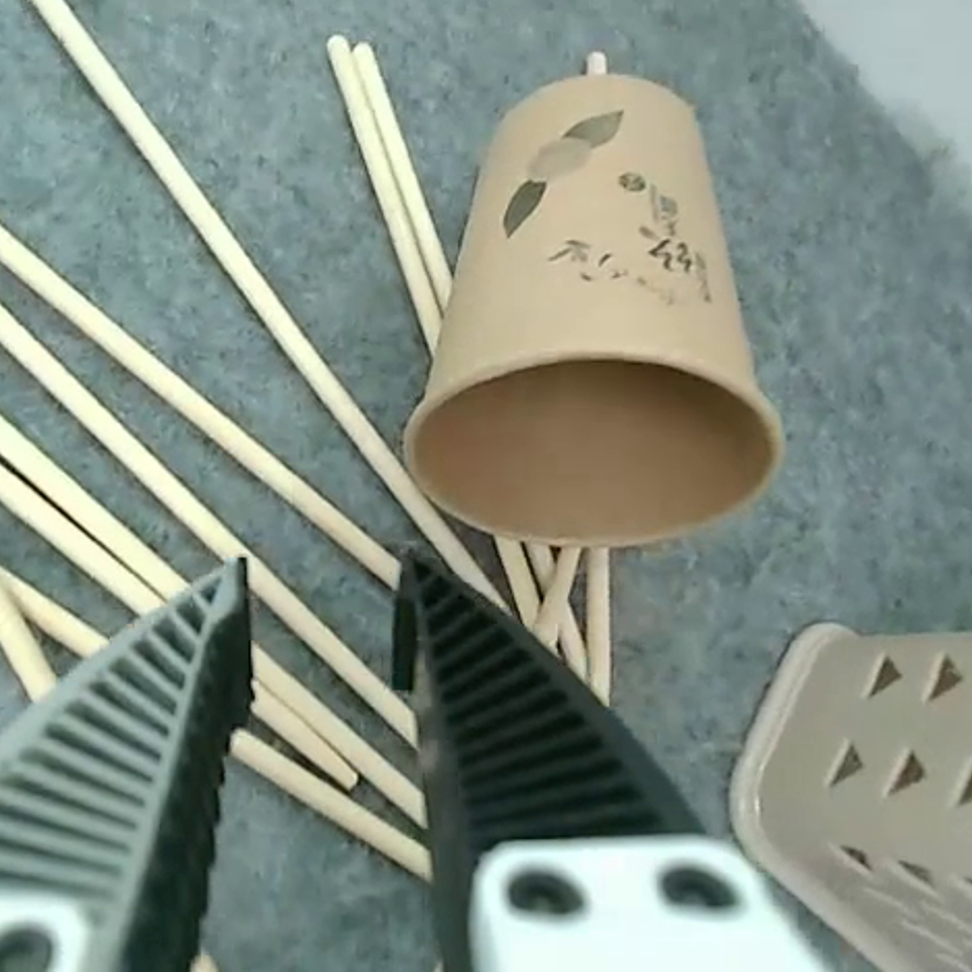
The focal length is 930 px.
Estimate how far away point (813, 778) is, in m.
0.23
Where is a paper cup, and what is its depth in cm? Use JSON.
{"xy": [587, 322], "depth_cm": 16.3}
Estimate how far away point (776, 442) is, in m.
0.17
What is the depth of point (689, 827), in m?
0.08
